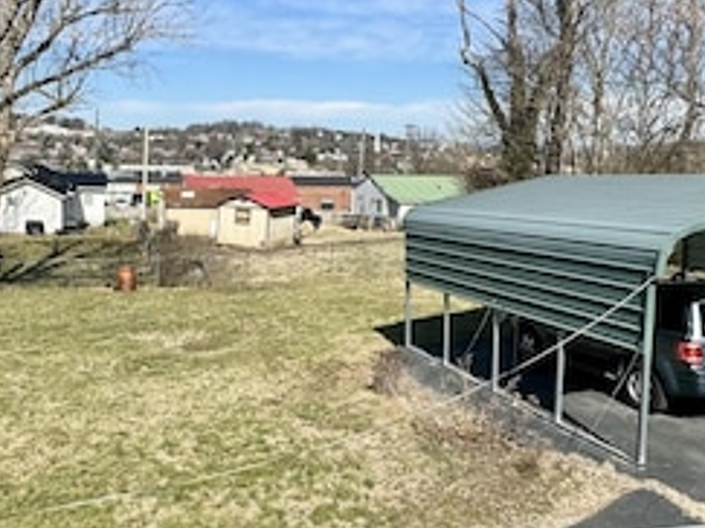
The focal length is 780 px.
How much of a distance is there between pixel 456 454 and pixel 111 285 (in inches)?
600

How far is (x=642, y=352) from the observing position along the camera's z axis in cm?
791

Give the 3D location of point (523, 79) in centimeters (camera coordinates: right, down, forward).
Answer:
(478, -546, 2363)

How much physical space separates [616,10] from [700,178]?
46.9 ft

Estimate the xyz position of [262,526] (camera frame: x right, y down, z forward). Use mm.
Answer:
(-837, 2224, 7039)

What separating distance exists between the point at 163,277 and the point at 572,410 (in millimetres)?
15038

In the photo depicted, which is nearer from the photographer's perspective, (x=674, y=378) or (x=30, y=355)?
(x=674, y=378)

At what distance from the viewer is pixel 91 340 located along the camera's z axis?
1367 centimetres

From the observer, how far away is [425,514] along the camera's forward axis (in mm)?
7464

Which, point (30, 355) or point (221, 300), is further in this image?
point (221, 300)

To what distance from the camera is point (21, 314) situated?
52.2ft

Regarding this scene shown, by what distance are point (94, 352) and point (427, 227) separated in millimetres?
5825

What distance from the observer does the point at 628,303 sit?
814cm

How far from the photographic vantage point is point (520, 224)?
9.92 metres

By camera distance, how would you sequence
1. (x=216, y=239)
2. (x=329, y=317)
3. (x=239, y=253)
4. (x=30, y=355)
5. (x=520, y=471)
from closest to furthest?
(x=520, y=471) → (x=30, y=355) → (x=329, y=317) → (x=239, y=253) → (x=216, y=239)

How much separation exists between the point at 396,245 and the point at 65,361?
80.5ft

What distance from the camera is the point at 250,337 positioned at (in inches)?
557

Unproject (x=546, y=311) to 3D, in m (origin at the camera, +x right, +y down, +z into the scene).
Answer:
(2.02, 0.46, 9.25)

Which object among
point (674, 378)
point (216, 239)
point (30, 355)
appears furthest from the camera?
point (216, 239)

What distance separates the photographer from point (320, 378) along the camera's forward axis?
11.7 meters

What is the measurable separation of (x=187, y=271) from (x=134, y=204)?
45.5 meters

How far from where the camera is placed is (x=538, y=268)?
945 centimetres

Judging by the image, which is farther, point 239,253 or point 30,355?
point 239,253
